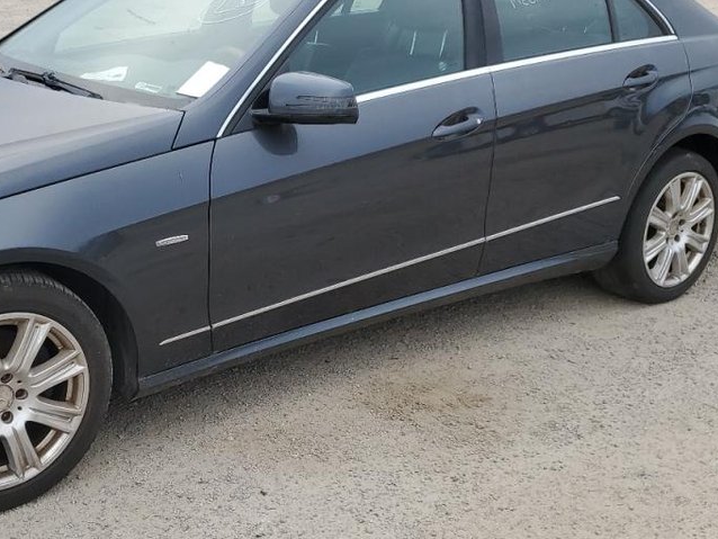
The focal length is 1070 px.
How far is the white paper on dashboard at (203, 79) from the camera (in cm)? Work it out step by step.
Edges: (185, 96), (220, 63)
True size ≈ 15.8 cm
Apparent size = √((220 − 185)² + (96 − 63)²) = 48 px
Distance from the camera = focal length × true size ÷ apparent size = 1070 × 15.8 ÷ 48 = 352.2 cm
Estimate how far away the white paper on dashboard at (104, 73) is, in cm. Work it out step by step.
Edges: (80, 75), (127, 73)
True size ≈ 16.7 cm
Apparent size = √((127 − 80)² + (75 − 73)²) = 47 px
Distance from the camera = focal length × true size ÷ apparent size = 1070 × 16.7 ÷ 47 = 380.2 cm
